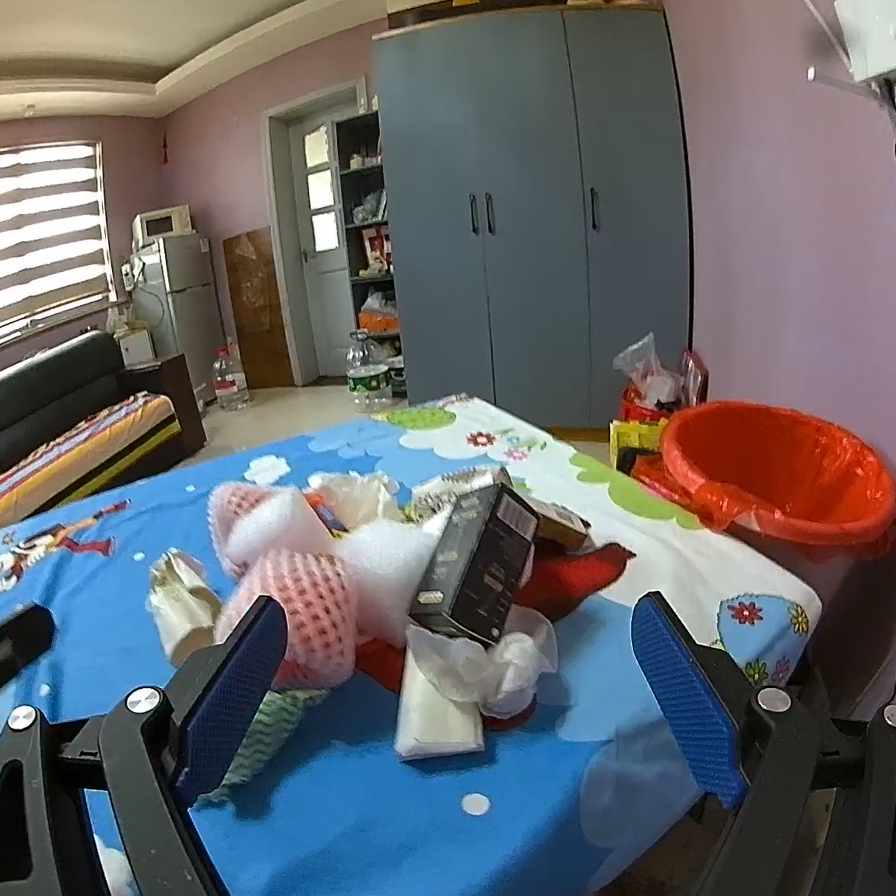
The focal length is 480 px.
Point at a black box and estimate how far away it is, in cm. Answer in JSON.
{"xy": [468, 588], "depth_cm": 24.0}
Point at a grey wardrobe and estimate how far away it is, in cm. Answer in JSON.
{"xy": [533, 131], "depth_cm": 146.0}
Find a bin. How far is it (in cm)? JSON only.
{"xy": [797, 486], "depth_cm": 49.0}
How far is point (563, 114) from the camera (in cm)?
139.5
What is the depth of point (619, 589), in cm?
31.7
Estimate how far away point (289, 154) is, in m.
2.739
